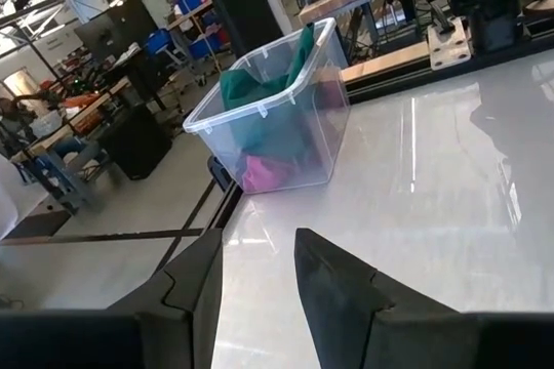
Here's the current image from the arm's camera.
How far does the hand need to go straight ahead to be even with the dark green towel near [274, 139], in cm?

33.0

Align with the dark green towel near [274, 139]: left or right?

right

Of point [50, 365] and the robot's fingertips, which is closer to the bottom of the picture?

point [50, 365]

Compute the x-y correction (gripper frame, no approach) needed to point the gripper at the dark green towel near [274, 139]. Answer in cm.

right by 4.3 and down by 3.4

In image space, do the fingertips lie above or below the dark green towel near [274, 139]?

below

